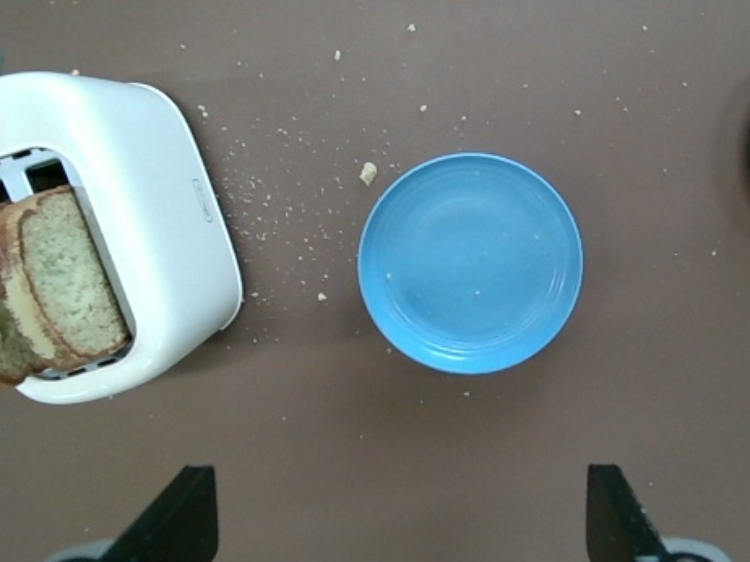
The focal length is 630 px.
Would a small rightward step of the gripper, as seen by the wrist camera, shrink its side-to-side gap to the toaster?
No
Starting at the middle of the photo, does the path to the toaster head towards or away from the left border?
Towards
